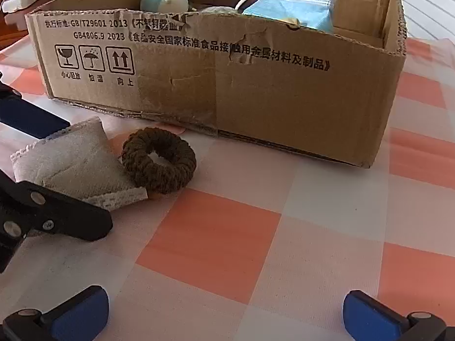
If the photo were cut along a vertical line running between the brown knitted hair scrunchie and the blue face mask, which piece would hold the blue face mask, the right or left one?
[A] left
[B] right
Answer: [B] right
If you covered the half of the photo that does show the blue face mask, which half would stay visible, left or right?
[A] left
[B] right
Answer: [A] left
Using a camera frame where z increases straight out from the lens, is the z value of the blue face mask larger than that of the brown knitted hair scrunchie?
[A] yes
[B] no
Answer: [A] yes
Compared with the brown knitted hair scrunchie, does the blue face mask need the focus ring turned more toward infinity?
[A] no
[B] yes
Answer: [B] yes
A scanner reads this picture one horizontal line at a time, beginning with the bottom line. Which of the brown knitted hair scrunchie or the blue face mask does it reach first?
[A] the brown knitted hair scrunchie
[B] the blue face mask
Answer: [A] the brown knitted hair scrunchie
